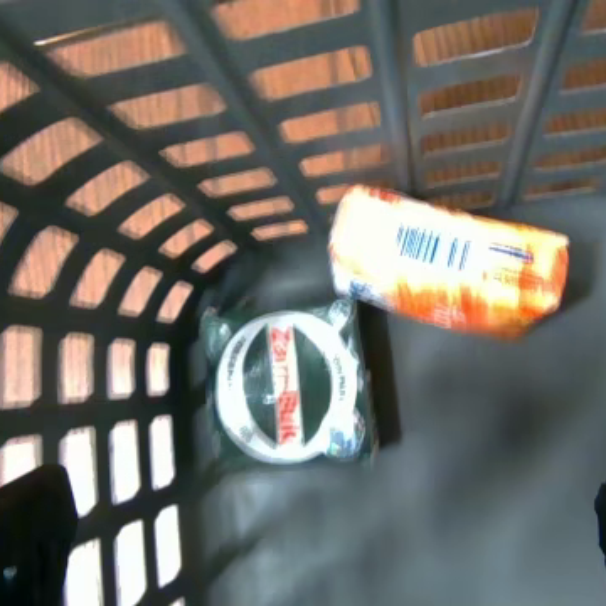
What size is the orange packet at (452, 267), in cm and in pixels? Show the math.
Actual size: about 7.5 cm
Opposite edges: (330, 237), (561, 295)
Apparent size = sqrt((561 - 330)^2 + (295 - 237)^2) = 238 px
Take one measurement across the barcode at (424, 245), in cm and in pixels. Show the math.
Actual size: about 2.3 cm
Opposite edges: (397, 239), (467, 256)
Apparent size = sqrt((467 - 397)^2 + (256 - 239)^2) = 72 px
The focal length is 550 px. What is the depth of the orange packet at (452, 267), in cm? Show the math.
Distance = focal length * actual size / apparent size = 550 * 7.5 / 238 = 17.3 cm
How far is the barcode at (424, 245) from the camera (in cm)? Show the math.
Distance = focal length * actual size / apparent size = 550 * 2.3 / 72 = 17.6 cm
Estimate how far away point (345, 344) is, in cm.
20.6
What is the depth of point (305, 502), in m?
0.22
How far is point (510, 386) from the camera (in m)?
0.21
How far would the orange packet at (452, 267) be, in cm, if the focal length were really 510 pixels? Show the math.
Distance = focal length * actual size / apparent size = 510 * 7.5 / 238 = 16.1 cm
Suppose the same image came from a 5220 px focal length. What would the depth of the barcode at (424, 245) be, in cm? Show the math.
Distance = focal length * actual size / apparent size = 5220 * 2.3 / 72 = 166.7 cm
